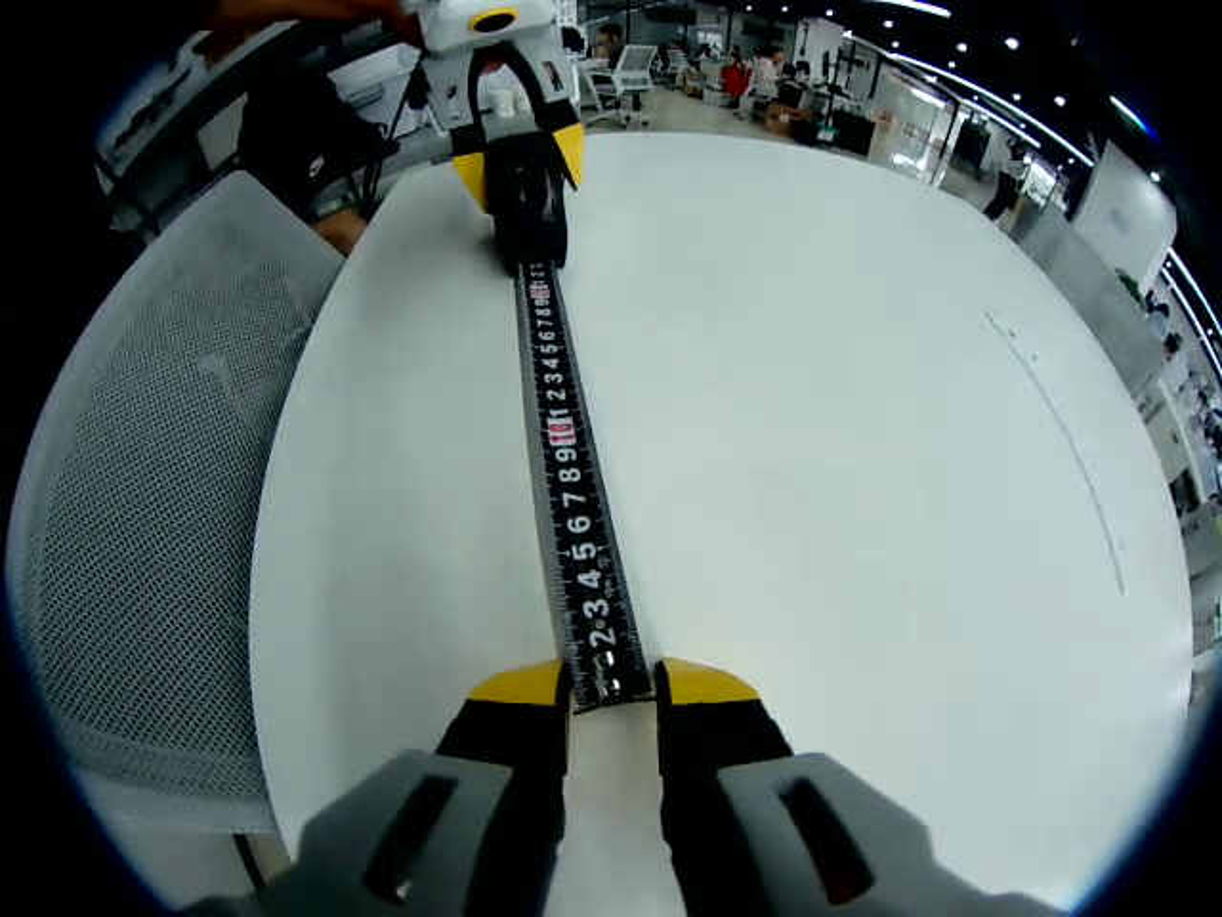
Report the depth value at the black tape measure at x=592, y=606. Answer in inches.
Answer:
Its depth is about 4.9 in.
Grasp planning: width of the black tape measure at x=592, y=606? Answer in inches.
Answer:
Around 1.0 in across.
